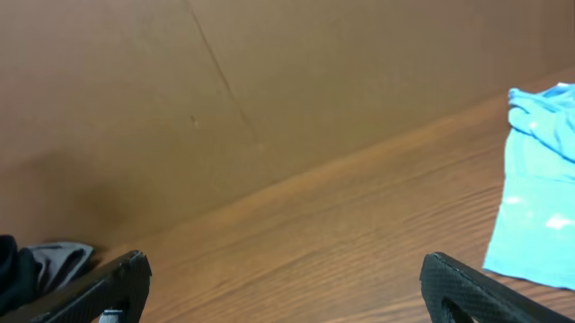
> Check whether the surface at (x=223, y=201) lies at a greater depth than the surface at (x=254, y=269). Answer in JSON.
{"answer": true}
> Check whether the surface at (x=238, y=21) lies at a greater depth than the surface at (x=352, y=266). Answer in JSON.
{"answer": true}
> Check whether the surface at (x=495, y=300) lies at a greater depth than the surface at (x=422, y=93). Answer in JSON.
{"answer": false}
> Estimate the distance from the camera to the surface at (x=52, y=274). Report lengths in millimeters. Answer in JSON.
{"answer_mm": 641}
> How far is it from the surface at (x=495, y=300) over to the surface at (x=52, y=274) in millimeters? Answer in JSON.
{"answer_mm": 837}
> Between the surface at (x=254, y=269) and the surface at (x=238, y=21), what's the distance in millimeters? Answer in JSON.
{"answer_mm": 446}
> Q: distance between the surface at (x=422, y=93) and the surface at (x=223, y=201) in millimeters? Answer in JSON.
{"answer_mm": 519}
